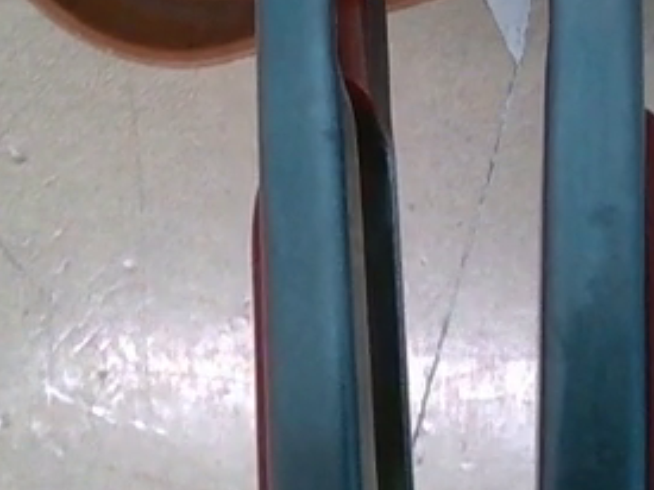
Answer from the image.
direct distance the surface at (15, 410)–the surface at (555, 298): 6.7 inches
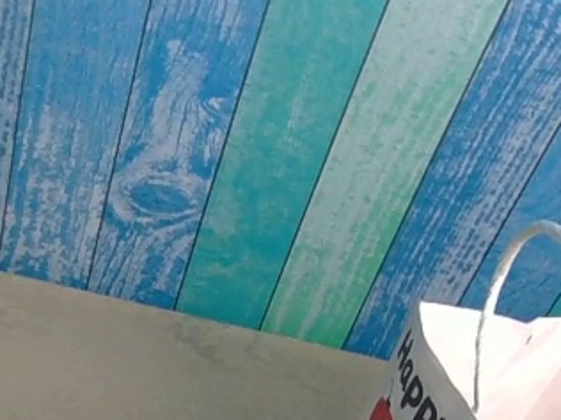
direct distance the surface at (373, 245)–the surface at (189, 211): 7.4 inches
